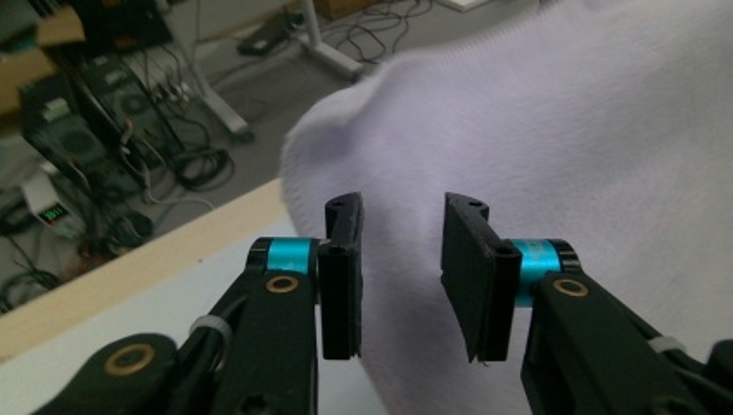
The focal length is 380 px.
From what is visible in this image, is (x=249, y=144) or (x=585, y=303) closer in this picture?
(x=585, y=303)

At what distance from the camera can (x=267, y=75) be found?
1871 mm

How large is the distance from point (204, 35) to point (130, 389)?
8.001 feet

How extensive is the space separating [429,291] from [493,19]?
7.287ft

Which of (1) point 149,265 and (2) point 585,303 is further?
(1) point 149,265

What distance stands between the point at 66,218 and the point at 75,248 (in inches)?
4.16

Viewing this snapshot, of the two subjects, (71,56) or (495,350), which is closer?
(495,350)

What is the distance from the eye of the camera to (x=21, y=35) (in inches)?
54.46

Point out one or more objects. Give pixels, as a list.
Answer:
- cloth (555, 146)

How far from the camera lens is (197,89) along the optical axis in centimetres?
165.4

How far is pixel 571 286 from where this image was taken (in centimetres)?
7.2

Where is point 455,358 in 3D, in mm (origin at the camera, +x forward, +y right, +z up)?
(110, 26, -44)

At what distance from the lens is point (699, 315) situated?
14.9 cm

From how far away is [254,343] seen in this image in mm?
57

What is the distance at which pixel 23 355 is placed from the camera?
0.957 feet

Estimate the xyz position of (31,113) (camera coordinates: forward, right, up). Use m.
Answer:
(1.174, -1.055, 0.298)

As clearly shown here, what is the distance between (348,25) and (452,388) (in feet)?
7.622

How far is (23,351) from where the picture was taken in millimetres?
299
